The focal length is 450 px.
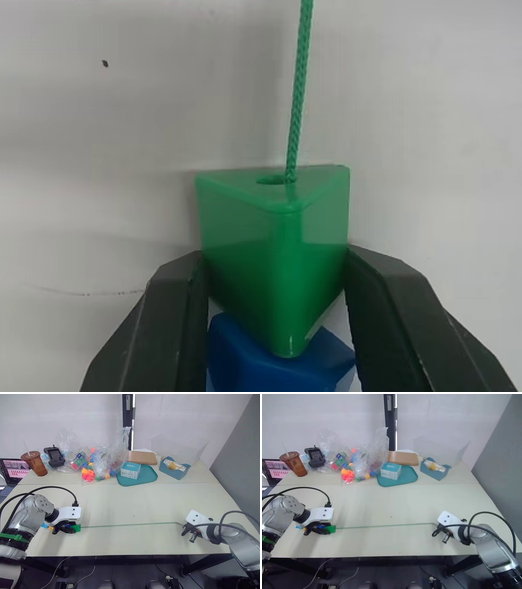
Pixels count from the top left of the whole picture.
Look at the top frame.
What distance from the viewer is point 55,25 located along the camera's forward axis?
9.4 centimetres

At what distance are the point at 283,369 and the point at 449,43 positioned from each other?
0.077m

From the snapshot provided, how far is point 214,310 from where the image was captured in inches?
3.90

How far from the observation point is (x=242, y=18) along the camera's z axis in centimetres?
9.5

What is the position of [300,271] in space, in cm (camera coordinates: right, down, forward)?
(0.7, 1.3, 7.9)

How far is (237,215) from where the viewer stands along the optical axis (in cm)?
8.3

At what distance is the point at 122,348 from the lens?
0.210ft

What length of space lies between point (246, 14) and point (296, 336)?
0.218 ft

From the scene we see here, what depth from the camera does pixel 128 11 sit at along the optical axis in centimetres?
9.4

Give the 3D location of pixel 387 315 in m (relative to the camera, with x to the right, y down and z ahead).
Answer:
(0.020, 0.019, 0.070)

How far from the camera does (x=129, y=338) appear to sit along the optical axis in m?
0.065

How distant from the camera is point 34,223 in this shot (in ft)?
0.333

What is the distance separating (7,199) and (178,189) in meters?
0.040

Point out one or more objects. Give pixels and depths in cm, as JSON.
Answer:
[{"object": "green block", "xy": [273, 248], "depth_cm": 7.6}]

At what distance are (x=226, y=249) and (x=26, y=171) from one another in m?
0.051
